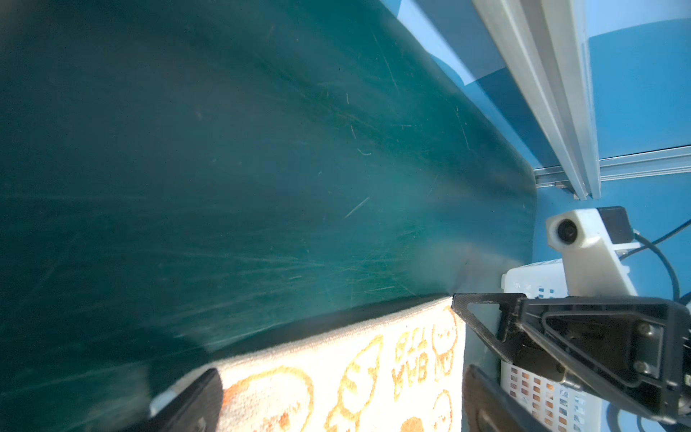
**I want to know how far the point at column 278, row 398 is from the camera.
[a] 11.1cm [b] 4.7cm [c] 7.2cm [d] 3.0cm**
a

**Tell me how far into the scene the point at column 194, row 118 sits, measured from the camera.
[a] 18.1cm [b] 4.6cm [c] 9.1cm**
c

**What's the distance from my viewpoint to the point at column 448, row 407?
[a] 13.3cm [b] 39.8cm [c] 23.0cm**
c

**What's the range from the camera to the point at column 172, row 53?
[a] 5.4cm [b] 8.6cm**
b

**Between the point at column 516, row 141 and the point at column 361, row 217, which is further from where the shot was taken?
[a] the point at column 516, row 141 [b] the point at column 361, row 217**
a

**i need the depth for the point at column 299, row 201
[a] 7.0cm [b] 2.3cm [c] 12.1cm [d] 4.0cm**
c

**Between the point at column 278, row 398 and the point at column 194, row 118, what's the distance?
[a] 11.7cm [b] 18.7cm**
a

